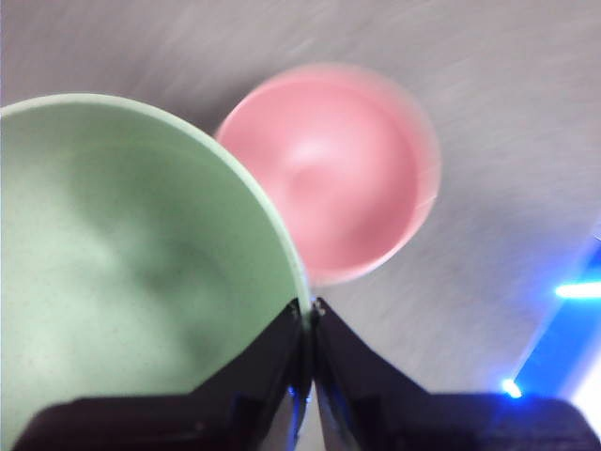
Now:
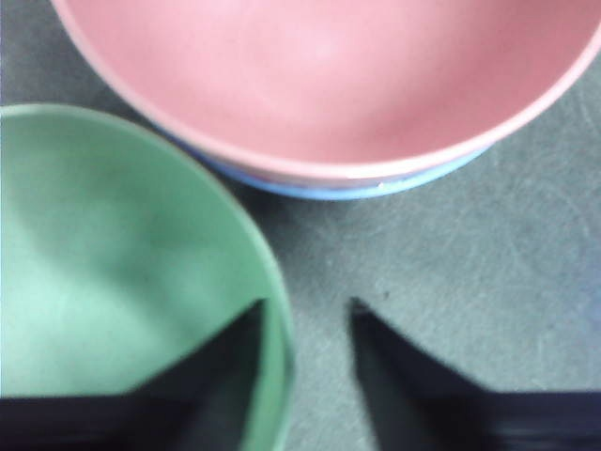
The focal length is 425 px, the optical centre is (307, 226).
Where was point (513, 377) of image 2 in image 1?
[450, 352]
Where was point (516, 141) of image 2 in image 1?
[429, 222]
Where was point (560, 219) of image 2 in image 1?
[461, 260]
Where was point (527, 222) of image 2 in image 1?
[443, 265]
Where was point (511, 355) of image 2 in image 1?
[447, 340]
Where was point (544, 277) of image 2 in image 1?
[457, 294]
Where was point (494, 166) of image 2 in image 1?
[419, 238]
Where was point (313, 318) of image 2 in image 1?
hidden
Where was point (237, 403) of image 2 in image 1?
on the gripper
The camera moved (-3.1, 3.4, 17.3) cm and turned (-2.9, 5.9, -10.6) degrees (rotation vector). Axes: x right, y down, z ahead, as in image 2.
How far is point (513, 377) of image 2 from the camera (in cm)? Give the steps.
Same point in image 1: (450, 352)
Lens distortion: small
Without the rotation = (450, 352) rotated by (2.9, -5.9, 10.6) degrees = (379, 345)
Disparity in x = 379 - 513 = -134 px
Pixels from centre = 379 - 307 = 72 px
Depth = (focal length * move right - pixels from centre * move ahead) / disparity = (425 * (-3.1) - 72 * 17.3) / (-134) = (-1317.5 - 1245.6) / (-134) = -2563.1 / (-134) = 19.1 cm
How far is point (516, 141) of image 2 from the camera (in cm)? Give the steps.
Same point in image 1: (429, 222)
Lens distortion: small
Without the rotation = (429, 222) rotated by (2.9, -5.9, 10.6) degrees = (384, 219)
Disparity in x = 384 - 516 = -132 px
Pixels from centre = 384 - 307 = 77 px
Depth = (focal length * move right - pixels from centre * move ahead) / disparity = (425 * (-3.1) - 77 * 17.3) / (-132) = (-1317.5 - 1332.1) / (-132) = -2649.6 / (-132) = 20.1 cm
